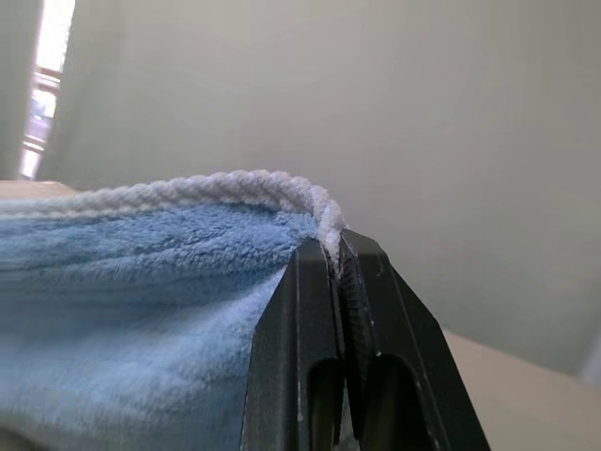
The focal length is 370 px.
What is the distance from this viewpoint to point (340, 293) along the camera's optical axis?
0.265 feet

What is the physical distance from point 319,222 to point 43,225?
89 millimetres

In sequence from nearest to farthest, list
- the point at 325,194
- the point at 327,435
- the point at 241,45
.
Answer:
1. the point at 327,435
2. the point at 325,194
3. the point at 241,45

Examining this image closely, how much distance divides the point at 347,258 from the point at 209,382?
46 mm

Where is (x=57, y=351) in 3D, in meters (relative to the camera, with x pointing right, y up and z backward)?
(-0.079, -0.043, -0.121)

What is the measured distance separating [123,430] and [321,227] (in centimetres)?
7.4

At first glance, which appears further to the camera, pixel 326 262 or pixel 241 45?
pixel 241 45

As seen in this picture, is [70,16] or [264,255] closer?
[264,255]

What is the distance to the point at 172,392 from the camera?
93mm

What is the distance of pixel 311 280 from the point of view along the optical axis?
72 millimetres

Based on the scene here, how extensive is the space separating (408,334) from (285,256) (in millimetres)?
42

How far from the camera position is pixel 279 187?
10.3cm

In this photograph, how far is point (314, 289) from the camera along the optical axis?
0.231ft

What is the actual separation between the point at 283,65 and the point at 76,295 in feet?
2.491

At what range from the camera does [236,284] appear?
0.339 ft

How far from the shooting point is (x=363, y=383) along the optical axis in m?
0.063

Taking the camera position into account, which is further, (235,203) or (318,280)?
(235,203)

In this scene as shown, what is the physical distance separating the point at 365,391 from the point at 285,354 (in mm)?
15

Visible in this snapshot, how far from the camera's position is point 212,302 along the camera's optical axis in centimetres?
10.6

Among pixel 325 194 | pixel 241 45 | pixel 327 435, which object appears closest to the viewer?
pixel 327 435

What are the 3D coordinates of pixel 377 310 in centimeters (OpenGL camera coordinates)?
(1.4, -1.6, -6.7)

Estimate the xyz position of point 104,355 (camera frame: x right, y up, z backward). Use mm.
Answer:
(-59, -41, -113)

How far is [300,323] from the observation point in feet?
0.212
